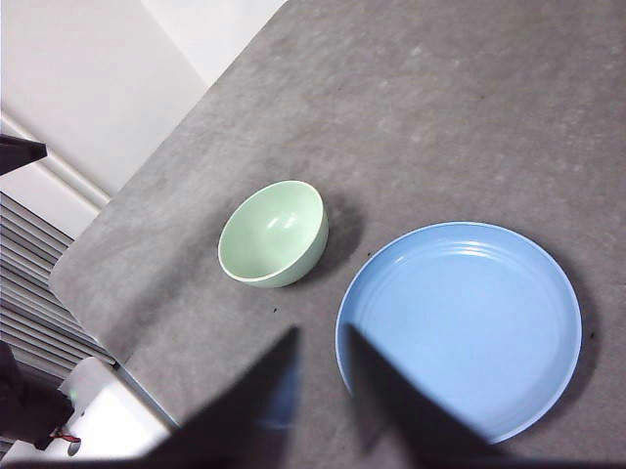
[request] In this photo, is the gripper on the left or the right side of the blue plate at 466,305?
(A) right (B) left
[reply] B
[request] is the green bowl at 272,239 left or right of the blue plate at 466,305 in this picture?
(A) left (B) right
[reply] A
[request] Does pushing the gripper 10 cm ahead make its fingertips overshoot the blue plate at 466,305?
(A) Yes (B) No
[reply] B
